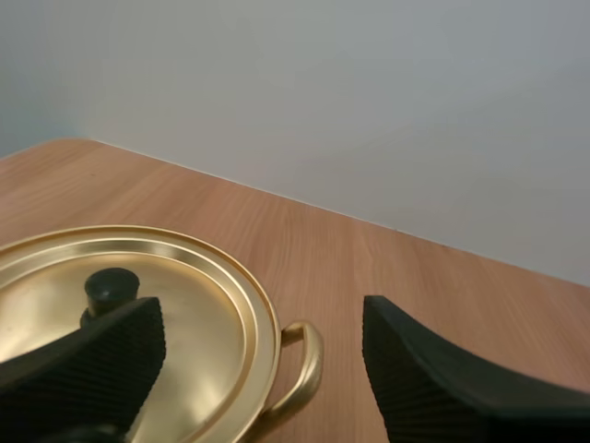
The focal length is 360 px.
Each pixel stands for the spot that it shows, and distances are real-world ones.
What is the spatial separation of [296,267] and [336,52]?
24.5cm

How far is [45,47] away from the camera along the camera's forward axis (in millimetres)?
443

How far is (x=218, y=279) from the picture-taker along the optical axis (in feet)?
0.812

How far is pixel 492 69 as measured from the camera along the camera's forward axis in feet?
1.289

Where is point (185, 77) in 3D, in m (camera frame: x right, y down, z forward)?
(-0.143, -0.176, 0.440)

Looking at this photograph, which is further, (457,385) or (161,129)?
(161,129)

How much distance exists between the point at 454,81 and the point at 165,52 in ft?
1.116

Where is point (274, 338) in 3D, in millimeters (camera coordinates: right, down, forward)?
(-16, 70, 214)

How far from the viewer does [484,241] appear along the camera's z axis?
19.76 inches

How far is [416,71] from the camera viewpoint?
403 millimetres

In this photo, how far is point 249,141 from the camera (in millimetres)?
473

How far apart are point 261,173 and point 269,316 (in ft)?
0.977

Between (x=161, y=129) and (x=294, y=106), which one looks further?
(x=161, y=129)

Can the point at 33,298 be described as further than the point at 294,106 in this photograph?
No

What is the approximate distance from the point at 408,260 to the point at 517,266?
18.9 cm

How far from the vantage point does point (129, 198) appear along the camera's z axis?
404mm

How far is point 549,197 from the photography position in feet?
1.504

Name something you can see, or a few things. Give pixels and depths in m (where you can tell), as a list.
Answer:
- black knob (113, 289): 0.167 m
- golden pot (185, 305)
